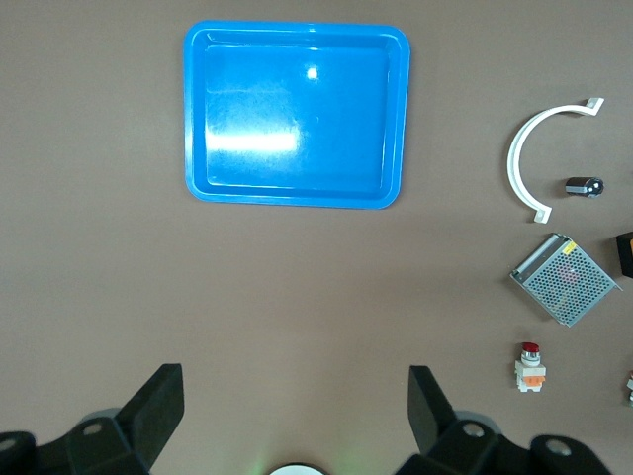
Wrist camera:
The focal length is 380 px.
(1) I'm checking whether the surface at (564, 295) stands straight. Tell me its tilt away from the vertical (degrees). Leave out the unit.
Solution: 86
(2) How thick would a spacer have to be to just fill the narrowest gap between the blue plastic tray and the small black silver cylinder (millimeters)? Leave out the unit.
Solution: 262
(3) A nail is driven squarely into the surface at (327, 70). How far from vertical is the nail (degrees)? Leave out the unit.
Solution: 1
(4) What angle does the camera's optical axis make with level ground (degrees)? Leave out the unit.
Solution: 80
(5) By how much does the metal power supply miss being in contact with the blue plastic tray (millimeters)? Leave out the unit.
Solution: 230
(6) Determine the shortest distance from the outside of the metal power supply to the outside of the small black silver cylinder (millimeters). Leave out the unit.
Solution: 62
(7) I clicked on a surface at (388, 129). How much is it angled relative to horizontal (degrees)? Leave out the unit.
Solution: 58
